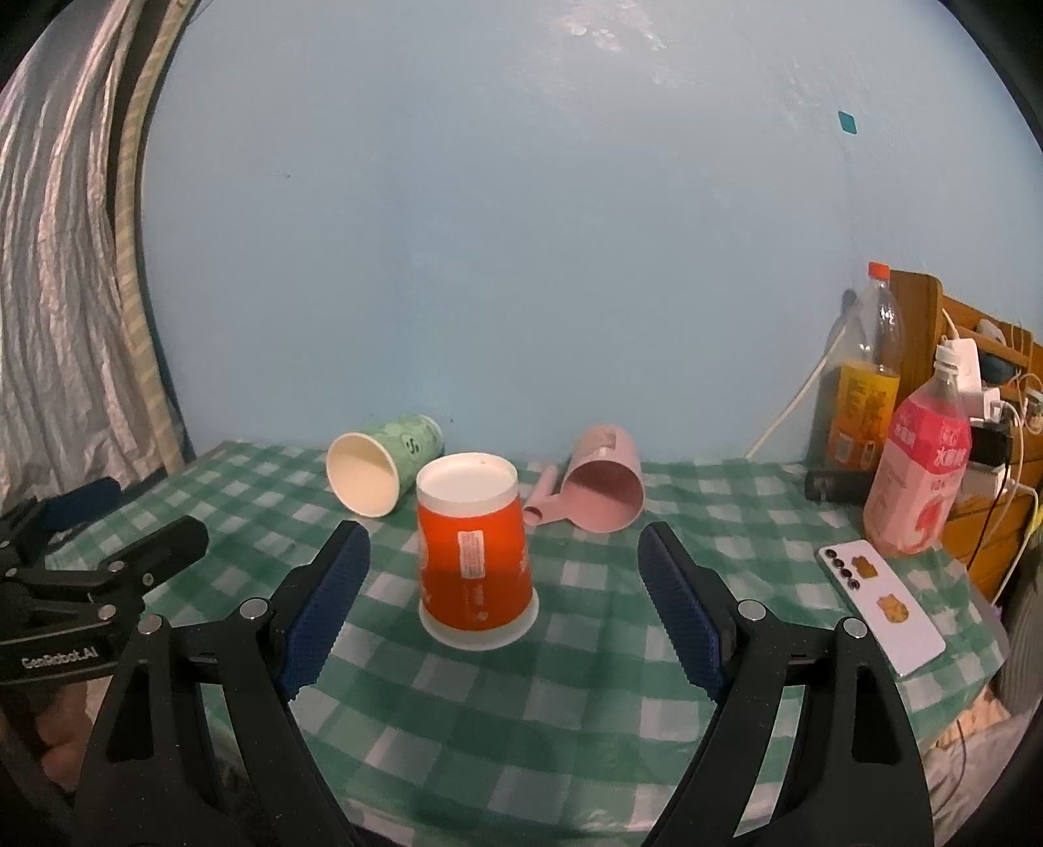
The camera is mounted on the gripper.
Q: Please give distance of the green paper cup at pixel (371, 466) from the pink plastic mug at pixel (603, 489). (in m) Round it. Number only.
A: 0.24
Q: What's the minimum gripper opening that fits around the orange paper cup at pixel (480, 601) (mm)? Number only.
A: 62
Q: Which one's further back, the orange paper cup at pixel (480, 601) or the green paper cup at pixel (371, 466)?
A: green paper cup
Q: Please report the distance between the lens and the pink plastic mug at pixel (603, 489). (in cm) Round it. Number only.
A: 39
